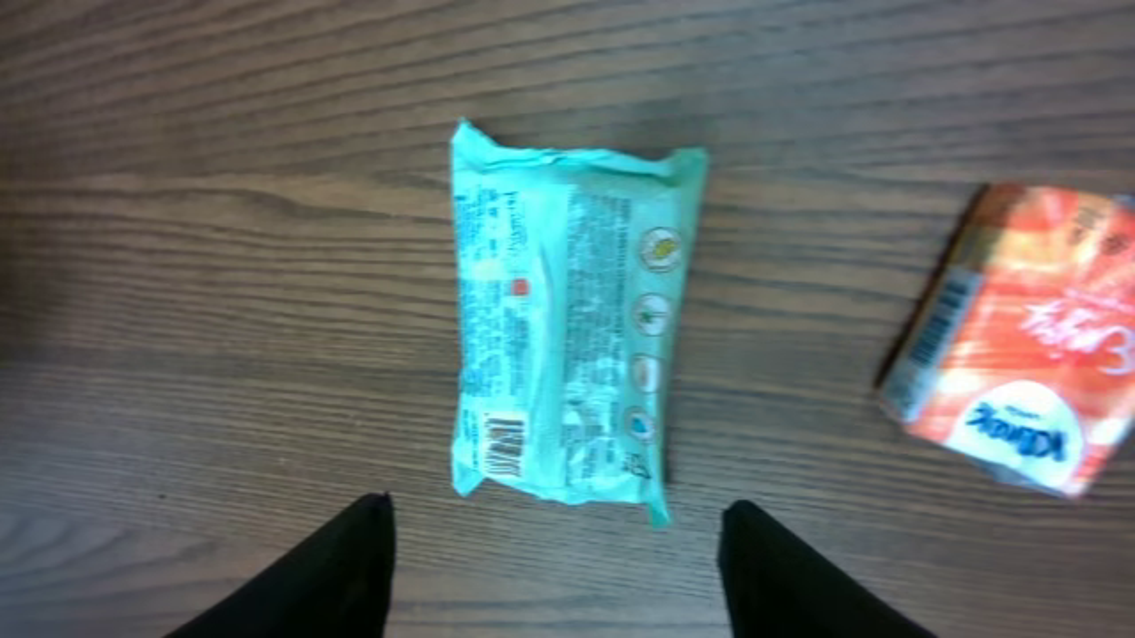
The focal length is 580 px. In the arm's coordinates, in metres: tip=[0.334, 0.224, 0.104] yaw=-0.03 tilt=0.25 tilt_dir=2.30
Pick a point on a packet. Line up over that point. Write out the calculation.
Packet: pixel (577, 218)
Where the gripper would land: (614, 360)
Error right in the picture ≈ -0.012 m
Error up in the picture ≈ 0.044 m
Picture right, in the arm's axes = (cos(yaw), sin(yaw)) = (cos(-0.03), sin(-0.03)) = (1.000, -0.030)
Picture up, in the arm's axes = (-sin(yaw), cos(yaw)) = (0.030, 1.000)
Move = error right * picture right + error up * picture up = -0.012 * (1.000, -0.030) + 0.044 * (0.030, 1.000) = (-0.011, 0.044) m
New position = tip + move = (0.334, 0.224) + (-0.011, 0.044) = (0.323, 0.268) m
Length of the move = sqrt((-0.011)^2 + 0.044^2) = 0.045 m
Lined up to begin with (within 0.02 m)? 0.045 >= 0.02, so no
